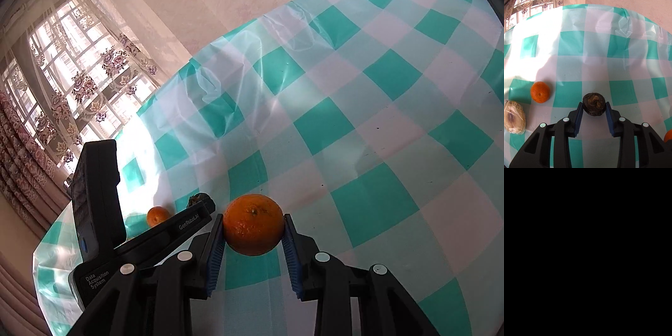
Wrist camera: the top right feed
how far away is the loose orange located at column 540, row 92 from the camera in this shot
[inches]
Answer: The loose orange located at column 540, row 92 sits about 4.8 in away.
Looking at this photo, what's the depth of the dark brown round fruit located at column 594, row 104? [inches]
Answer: Around 4.2 in.
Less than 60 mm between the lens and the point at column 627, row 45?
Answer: Nope
